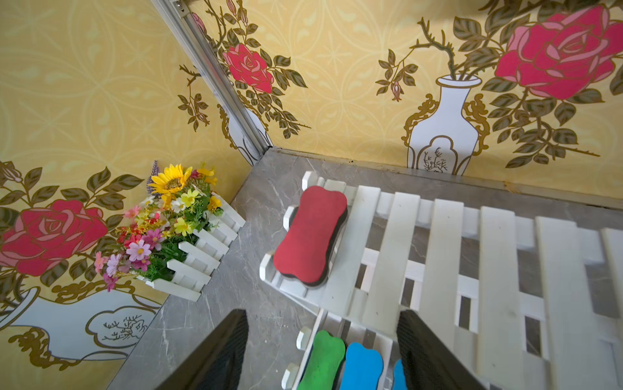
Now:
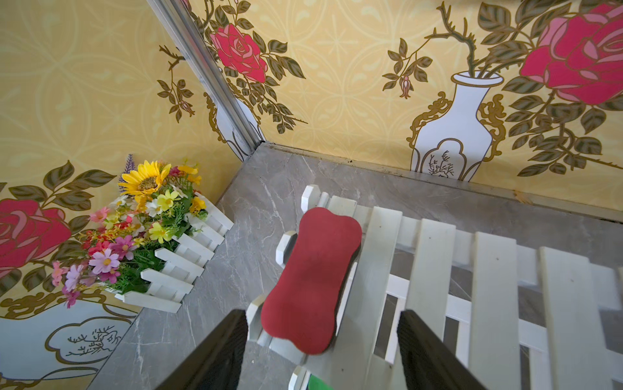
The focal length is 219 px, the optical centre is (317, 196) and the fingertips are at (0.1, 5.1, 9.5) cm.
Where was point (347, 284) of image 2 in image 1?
[337, 238]
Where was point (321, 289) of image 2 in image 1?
[317, 241]
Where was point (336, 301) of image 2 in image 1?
[327, 248]
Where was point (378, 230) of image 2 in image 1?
[361, 202]
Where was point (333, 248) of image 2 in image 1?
[325, 214]
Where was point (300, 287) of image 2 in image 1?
[301, 241]
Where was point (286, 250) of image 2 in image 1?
[291, 217]
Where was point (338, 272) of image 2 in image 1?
[329, 229]
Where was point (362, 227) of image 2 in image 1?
[348, 200]
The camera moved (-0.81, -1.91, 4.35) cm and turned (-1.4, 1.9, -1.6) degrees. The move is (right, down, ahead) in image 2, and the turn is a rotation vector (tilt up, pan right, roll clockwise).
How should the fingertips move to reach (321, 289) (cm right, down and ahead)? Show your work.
In image 1: (317, 241)
Lens distortion: small
Corrected for the turn = (317, 241) rotated by (1.4, -1.9, 1.6) degrees = (309, 235)
Parallax in y = 235 - 289 = -54 px
Pixels from centre = 235 - 196 = 39 px
Depth = (focal length * move down - pixels from centre * move ahead) / parallax = (219 * (-1.91) - 39 * 4.35) / (-54) = (-418.29 - 169.65) / (-54) = -587.94 / (-54) = 10.9 cm
Right of the camera ~ 0.2 cm
Down from the camera ~ 4.3 cm
Offset = (right, down, depth) - fingertips = (0.2, 4.3, 10.9) - (0.1, 5.1, 9.5) = (0.1, -0.8, 1.4) cm
Between the fingers? no
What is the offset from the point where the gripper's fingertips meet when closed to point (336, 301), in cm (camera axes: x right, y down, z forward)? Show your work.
In image 1: (327, 248)
Lens distortion: small
Corrected for the turn = (327, 248) rotated by (1.4, -1.9, 1.6) degrees = (318, 242)
Parallax in y = 242 - 301 = -59 px
Pixels from centre = 242 - 196 = 46 px
Depth = (focal length * move down - pixels from centre * move ahead) / parallax = (219 * (-1.91) - 46 * 4.35) / (-59) = (-418.29 - 200.1) / (-59) = -618.39 / (-59) = 10.5 cm
Right of the camera ~ 0.9 cm
Down from the camera ~ 4.7 cm
Offset = (right, down, depth) - fingertips = (0.9, 4.7, 10.5) - (0.1, 5.1, 9.5) = (0.8, -0.4, 1.0) cm
Between the fingers? maybe
